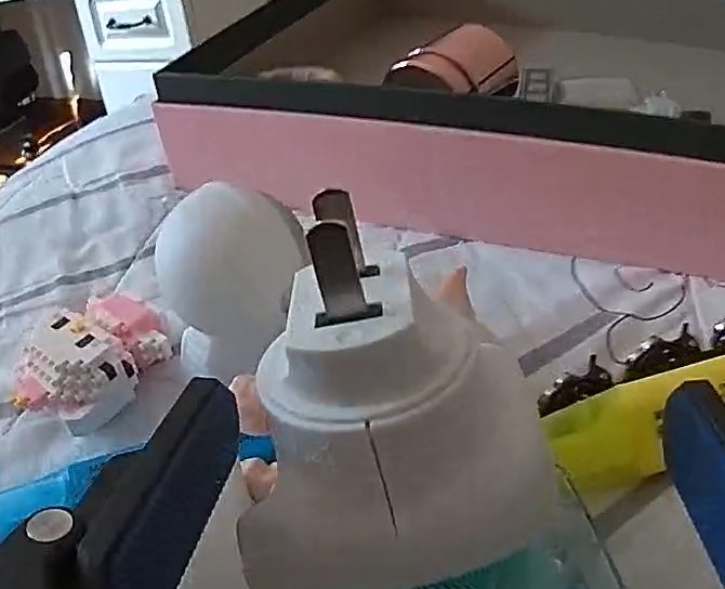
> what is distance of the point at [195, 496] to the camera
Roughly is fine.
10 cm
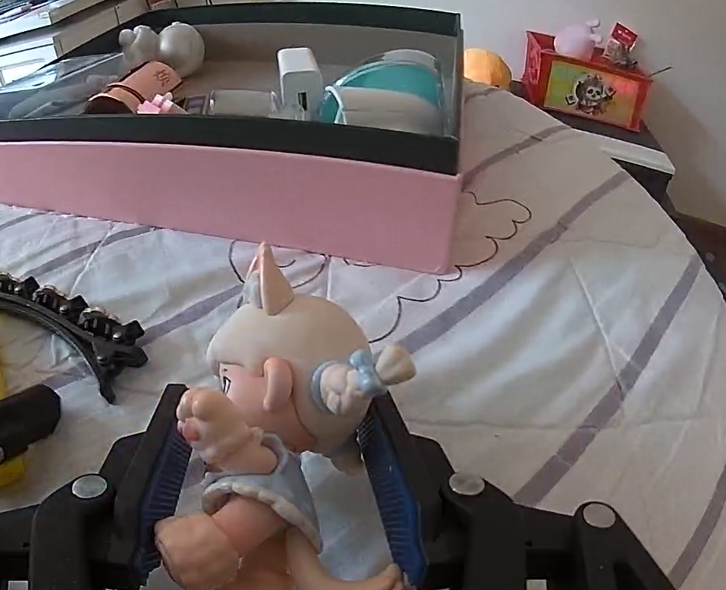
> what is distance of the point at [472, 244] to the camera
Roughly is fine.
20 cm
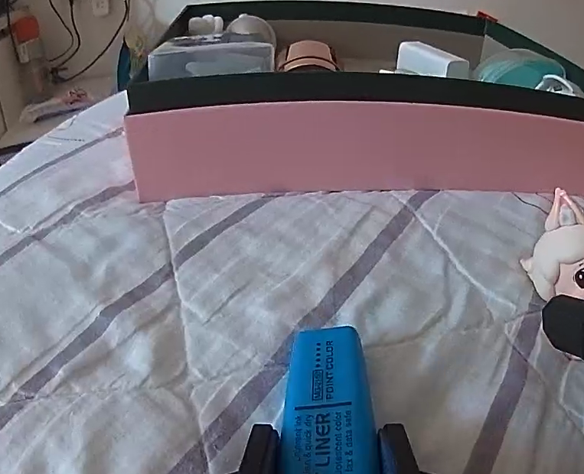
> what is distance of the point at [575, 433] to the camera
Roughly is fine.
11 cm
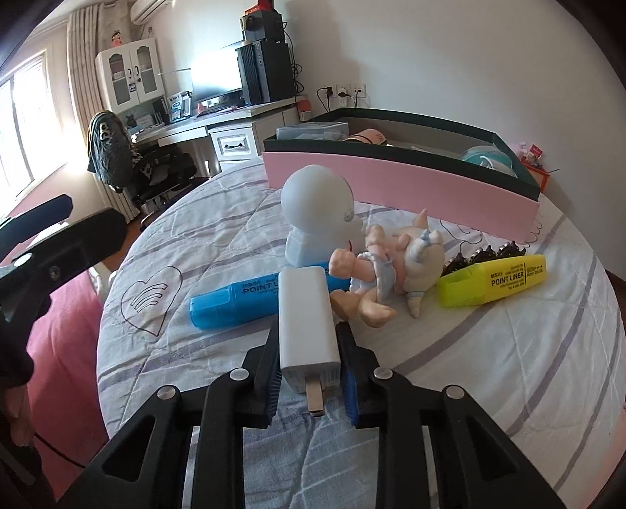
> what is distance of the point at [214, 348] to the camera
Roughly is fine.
12 cm
